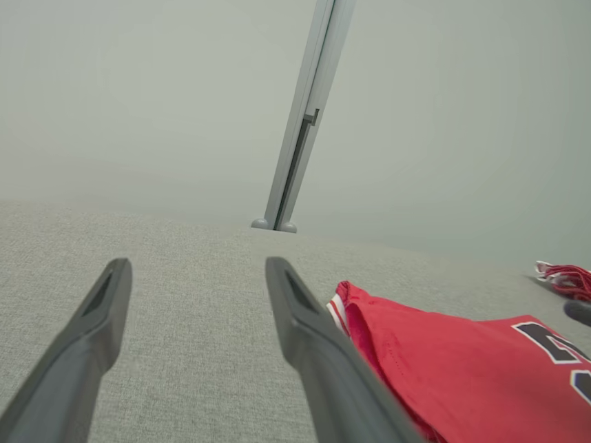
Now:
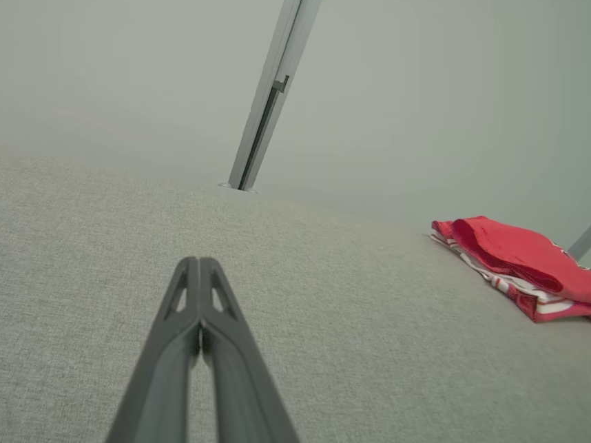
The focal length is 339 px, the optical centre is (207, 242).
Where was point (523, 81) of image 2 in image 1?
[576, 88]
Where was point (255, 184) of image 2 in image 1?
[292, 217]
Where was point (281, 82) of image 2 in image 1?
[311, 115]
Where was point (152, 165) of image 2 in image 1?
[187, 206]
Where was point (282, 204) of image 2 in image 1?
[321, 245]
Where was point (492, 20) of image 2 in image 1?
[534, 29]
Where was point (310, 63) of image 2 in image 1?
[340, 93]
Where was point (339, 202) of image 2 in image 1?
[383, 230]
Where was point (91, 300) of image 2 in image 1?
[124, 374]
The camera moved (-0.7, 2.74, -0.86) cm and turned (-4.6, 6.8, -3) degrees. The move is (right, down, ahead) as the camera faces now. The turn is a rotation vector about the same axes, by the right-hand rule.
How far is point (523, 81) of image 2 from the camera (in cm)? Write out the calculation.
Match in image 1: (576, 88)
Lens distortion: too large to triangulate
Depth by eye ≈ 72.2 cm
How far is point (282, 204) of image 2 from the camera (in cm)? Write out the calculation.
Match in image 1: (321, 245)
Lens distortion: small
Without the rotation = (321, 245) rotated by (4.6, -6.8, 3) degrees = (278, 223)
Disparity in y = 223 - 204 = 19 px
Pixels from centre = 223 - 242 = -19 px
Depth = (focal length · move down - pixels from centre · move ahead) / disparity = (339 · 2.74 - (-19) · (-0.86)) / 19 = (928.86 - 16.34) / 19 = 912.52 / 19 = 48.0 cm
